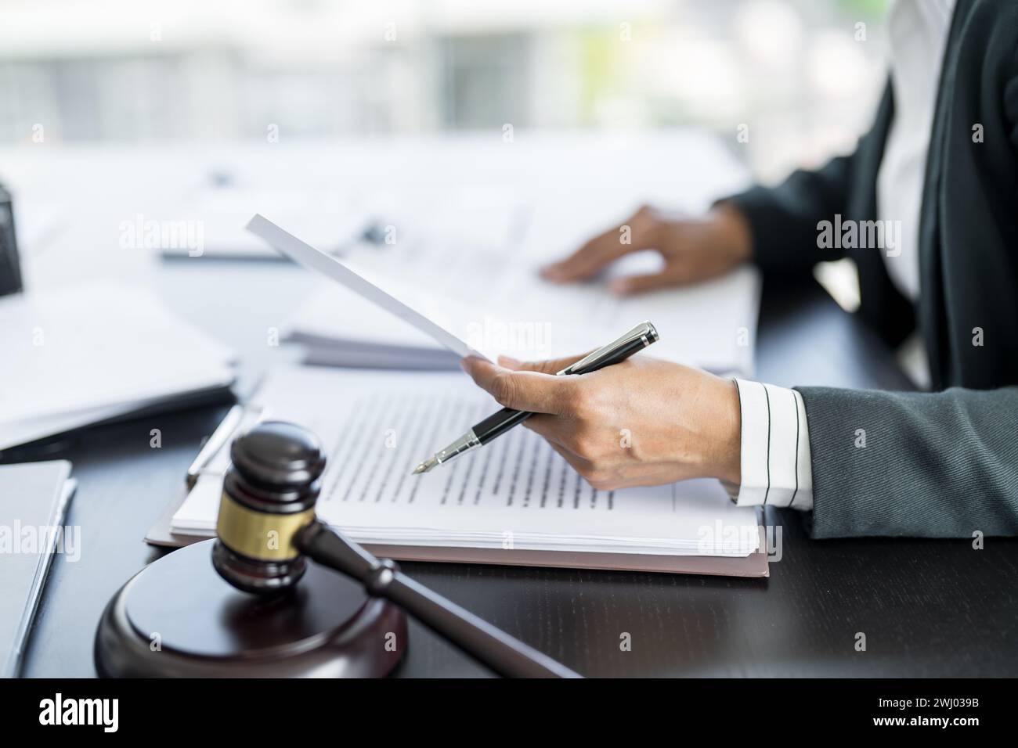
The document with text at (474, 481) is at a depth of 711 mm.
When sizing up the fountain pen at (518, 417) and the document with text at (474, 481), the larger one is the document with text.
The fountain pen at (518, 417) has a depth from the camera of 693 mm.
